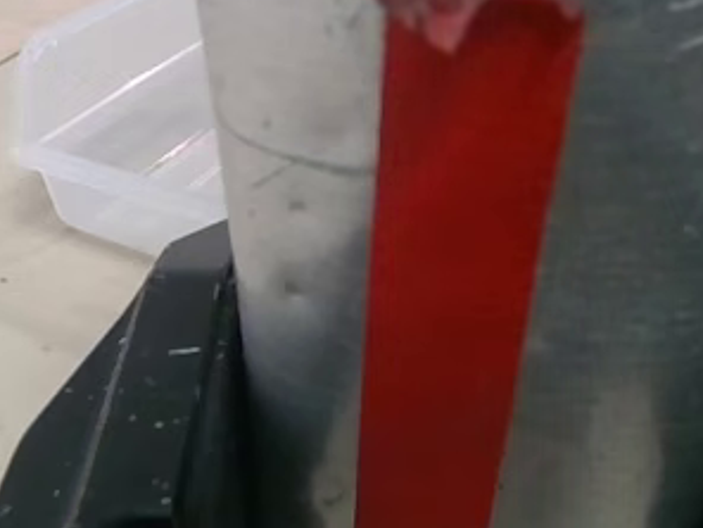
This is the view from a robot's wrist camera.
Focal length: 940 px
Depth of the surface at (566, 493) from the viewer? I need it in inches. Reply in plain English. The surface at (566, 493) lies at roughly 2.6 in from the camera.
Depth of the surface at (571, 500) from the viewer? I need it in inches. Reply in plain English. The surface at (571, 500) lies at roughly 2.6 in from the camera.
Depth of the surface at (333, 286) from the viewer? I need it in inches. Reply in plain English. The surface at (333, 286) lies at roughly 2.4 in from the camera.
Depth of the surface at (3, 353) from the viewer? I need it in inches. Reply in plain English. The surface at (3, 353) lies at roughly 7.9 in from the camera.
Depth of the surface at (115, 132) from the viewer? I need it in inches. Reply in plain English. The surface at (115, 132) lies at roughly 10.0 in from the camera.
